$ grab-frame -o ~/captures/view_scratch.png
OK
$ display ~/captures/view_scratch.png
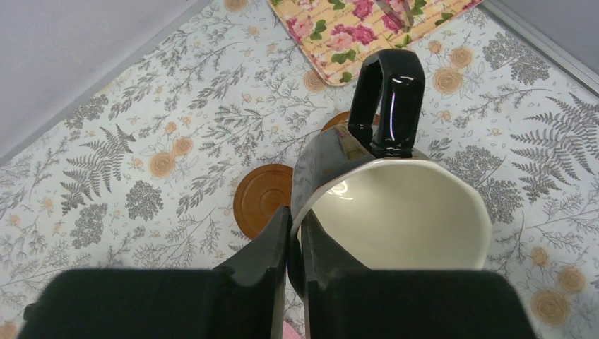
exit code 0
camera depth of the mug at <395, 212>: 15.4 centimeters.
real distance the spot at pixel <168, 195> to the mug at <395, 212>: 37.2 centimeters.
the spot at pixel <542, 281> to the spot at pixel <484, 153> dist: 16.3 centimeters.
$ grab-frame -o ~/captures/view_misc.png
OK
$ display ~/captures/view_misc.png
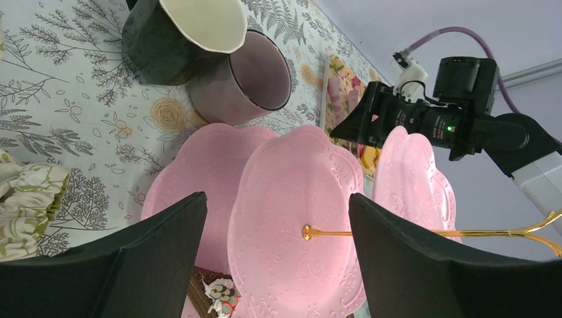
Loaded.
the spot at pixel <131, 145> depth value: 27.2 centimeters.
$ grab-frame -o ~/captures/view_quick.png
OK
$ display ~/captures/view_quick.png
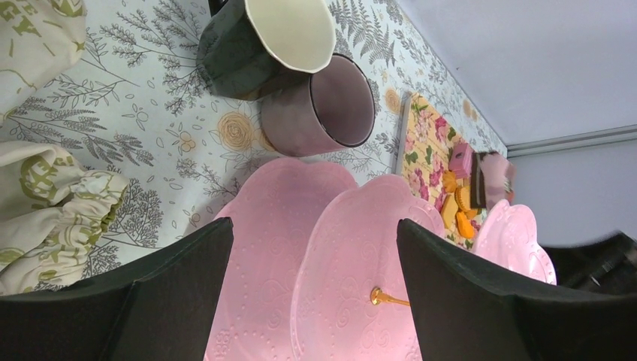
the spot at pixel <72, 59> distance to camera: 20.4 centimeters.
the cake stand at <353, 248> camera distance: 25.3 centimeters.
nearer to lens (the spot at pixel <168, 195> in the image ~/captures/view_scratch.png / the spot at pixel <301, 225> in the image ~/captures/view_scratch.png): The spot at pixel <301, 225> in the image ~/captures/view_scratch.png.
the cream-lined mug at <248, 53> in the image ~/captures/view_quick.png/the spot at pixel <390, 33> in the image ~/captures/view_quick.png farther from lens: The spot at pixel <390, 33> in the image ~/captures/view_quick.png.
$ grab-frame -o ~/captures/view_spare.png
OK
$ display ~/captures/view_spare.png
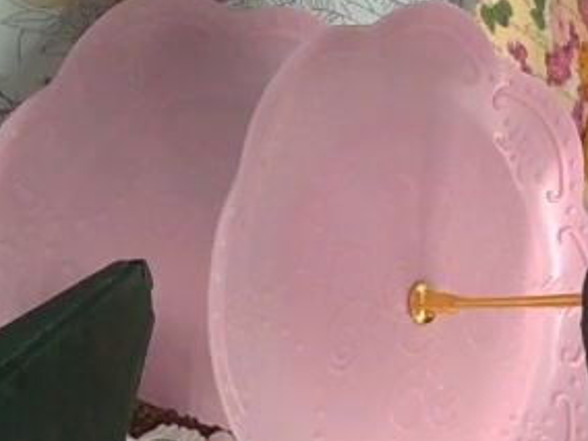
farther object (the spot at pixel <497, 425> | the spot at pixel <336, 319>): The spot at pixel <497, 425>.
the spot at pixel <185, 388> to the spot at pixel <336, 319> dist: 9.5 centimeters.
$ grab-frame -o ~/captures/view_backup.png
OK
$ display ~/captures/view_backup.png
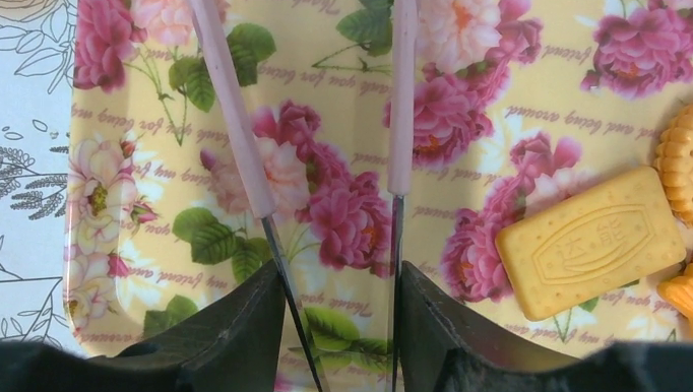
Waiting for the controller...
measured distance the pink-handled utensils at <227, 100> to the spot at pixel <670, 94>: 14.7 centimeters.
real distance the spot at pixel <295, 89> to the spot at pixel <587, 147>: 10.0 centimeters.
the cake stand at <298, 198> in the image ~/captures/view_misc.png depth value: 26.3 centimeters.
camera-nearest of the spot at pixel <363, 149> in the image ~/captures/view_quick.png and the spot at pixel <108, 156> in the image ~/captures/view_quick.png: The spot at pixel <108, 156> in the image ~/captures/view_quick.png.
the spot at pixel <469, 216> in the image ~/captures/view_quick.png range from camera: 63.0 centimeters.
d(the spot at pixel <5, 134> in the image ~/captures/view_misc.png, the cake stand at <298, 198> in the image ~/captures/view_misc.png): 23.3 centimeters.
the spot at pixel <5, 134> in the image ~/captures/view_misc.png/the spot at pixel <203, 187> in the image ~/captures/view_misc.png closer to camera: The spot at pixel <5, 134> in the image ~/captures/view_misc.png.
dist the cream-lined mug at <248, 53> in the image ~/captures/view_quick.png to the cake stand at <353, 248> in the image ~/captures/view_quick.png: 16.4 centimeters.
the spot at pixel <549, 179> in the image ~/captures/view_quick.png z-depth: 81.6 centimeters.
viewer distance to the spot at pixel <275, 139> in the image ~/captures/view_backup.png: 14.9 centimeters.
